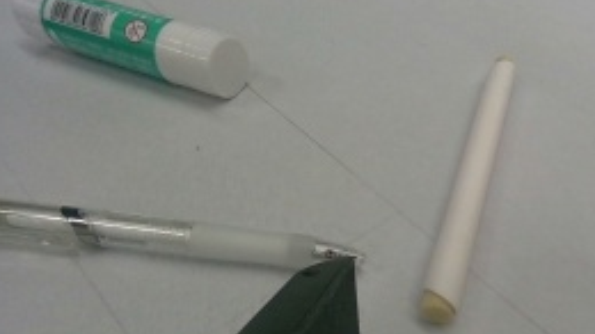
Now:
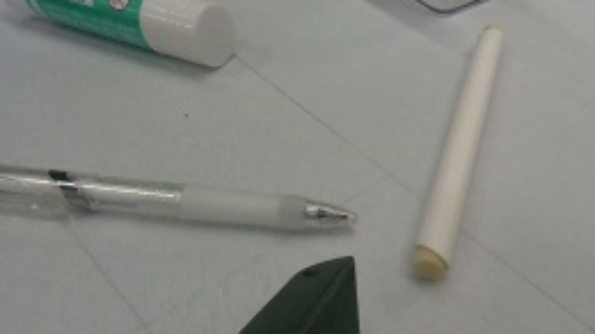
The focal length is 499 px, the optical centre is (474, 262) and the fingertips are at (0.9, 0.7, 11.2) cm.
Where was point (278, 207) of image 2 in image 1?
[286, 246]
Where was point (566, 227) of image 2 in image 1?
[575, 268]
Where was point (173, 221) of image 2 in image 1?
[182, 259]
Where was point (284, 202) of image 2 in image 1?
[293, 241]
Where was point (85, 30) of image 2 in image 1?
[102, 60]
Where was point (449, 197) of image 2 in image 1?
[459, 239]
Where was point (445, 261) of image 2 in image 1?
[453, 307]
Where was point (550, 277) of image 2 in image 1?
[558, 321]
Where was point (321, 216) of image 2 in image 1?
[330, 256]
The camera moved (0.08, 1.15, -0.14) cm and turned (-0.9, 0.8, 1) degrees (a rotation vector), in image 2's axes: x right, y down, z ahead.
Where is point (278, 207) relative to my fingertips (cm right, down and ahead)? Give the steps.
Same point in image 1: (286, 246)
Lens distortion: small
With the camera's turn undone = (286, 246) rotated by (0.9, -0.8, -1) degrees = (278, 241)
Shift in y = 241 − 207 = 34 px
Pixels from centre = 241 − 262 = -21 px
Depth = (focal length × move down − pixels from centre × move ahead) / shift = (499 × 1.15 − (-21) × (-0.14)) / 34 = (573.85 − 2.94) / 34 = 570.91 / 34 = 16.8 cm
Right of the camera = (x − centre x) × depth / focal length = (278 − 474) × 16.8 / 499 = -6.6 cm
Down from the camera = (y − centre y) × depth / focal length = (207 − 262) × 16.8 / 499 = -1.9 cm
From the fingertips = (right, down, depth) − fingertips = (-6.6, -1.9, 16.8) − (0.9, 0.7, 11.2) = (-7.5, -2.6, 5.6) cm
Between the fingers? no
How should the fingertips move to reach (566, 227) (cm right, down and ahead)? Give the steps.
Same point in image 1: (575, 268)
Lens distortion: small
With the camera's turn undone = (575, 268) rotated by (0.9, -0.8, -1) degrees = (568, 258)
Shift in y = 258 − 227 = 31 px
Pixels from centre = 258 − 262 = -4 px
Depth = (focal length × move down − pixels from centre × move ahead) / shift = (499 × 1.15 − (-4) × (-0.14)) / 31 = (573.85 − 0.56) / 31 = 573.29 / 31 = 18.5 cm
Right of the camera = (x − centre x) × depth / focal length = (566 − 474) × 18.5 / 499 = 3.4 cm
Down from the camera = (y − centre y) × depth / focal length = (227 − 262) × 18.5 / 499 = -1.3 cm
From the fingertips = (right, down, depth) − fingertips = (3.4, -1.3, 18.5) − (0.9, 0.7, 11.2) = (2.5, -2.0, 7.3) cm
Between the fingers? no
